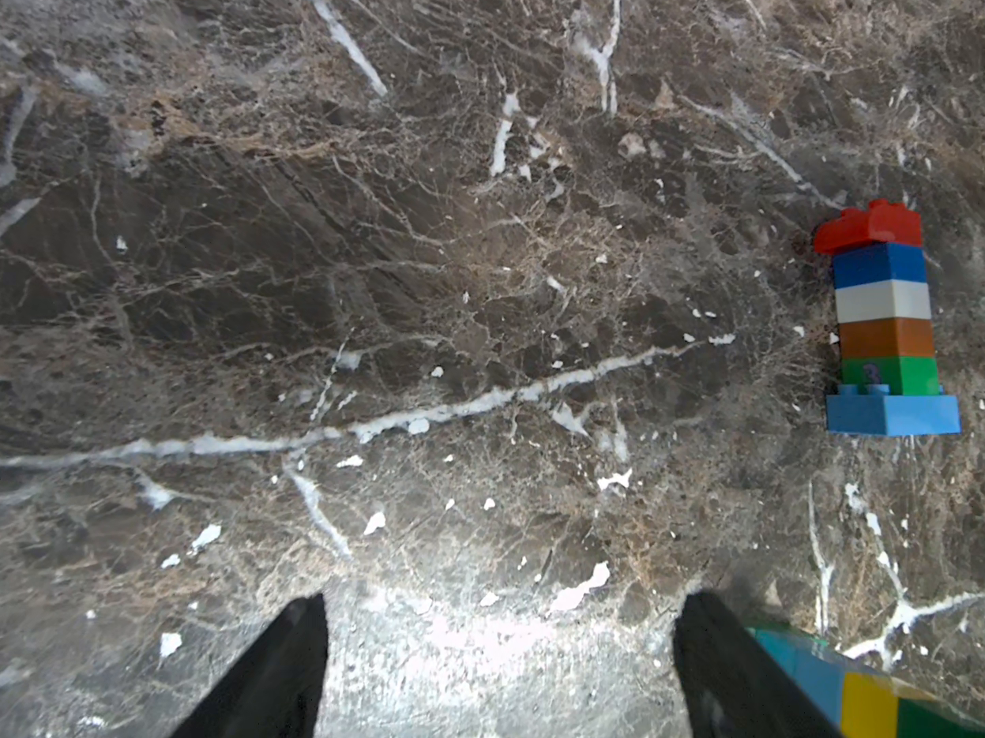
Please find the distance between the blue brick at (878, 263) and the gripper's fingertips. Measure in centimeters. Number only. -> 29.5
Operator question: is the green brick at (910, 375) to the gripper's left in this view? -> No
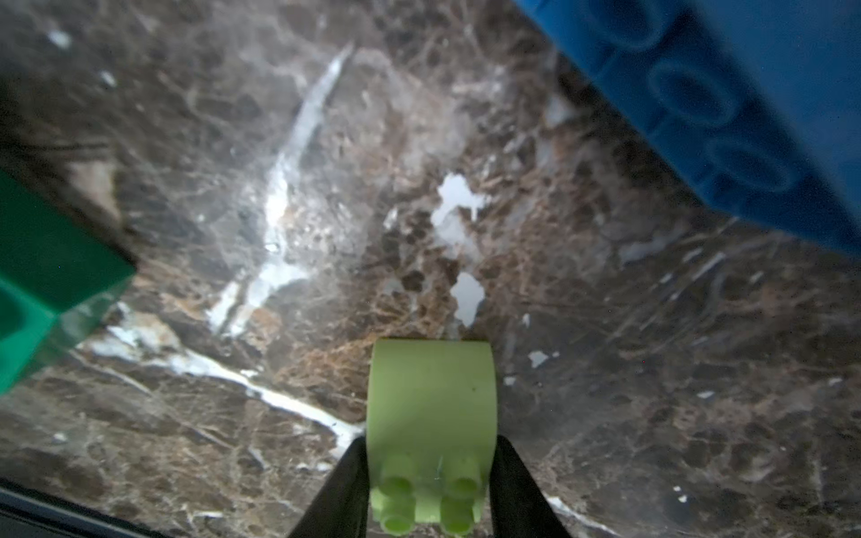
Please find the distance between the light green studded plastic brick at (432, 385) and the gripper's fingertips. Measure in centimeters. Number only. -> 3.3
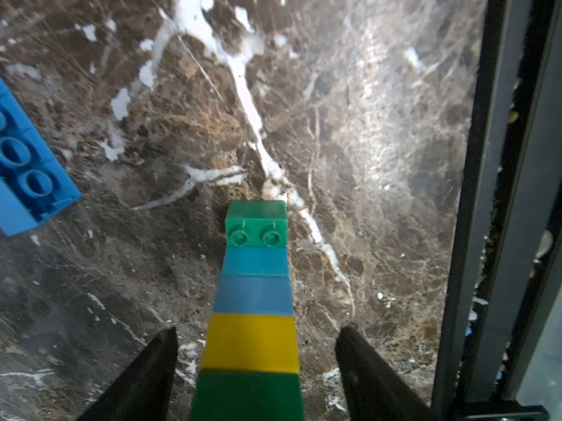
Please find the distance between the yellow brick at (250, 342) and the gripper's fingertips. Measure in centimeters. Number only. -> 1.5
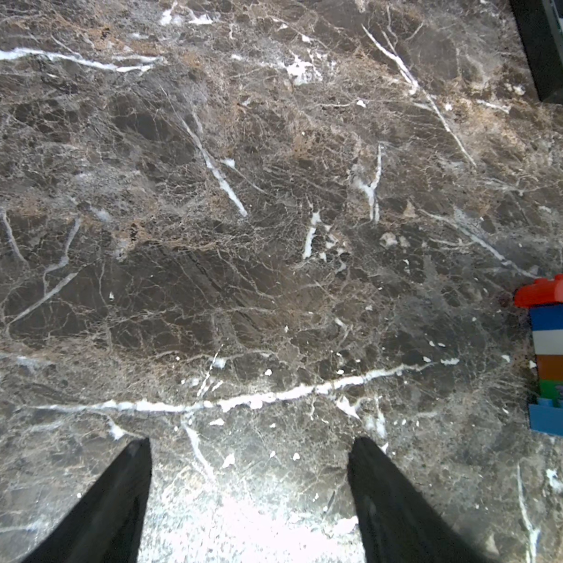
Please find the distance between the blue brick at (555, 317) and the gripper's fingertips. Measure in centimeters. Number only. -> 30.8
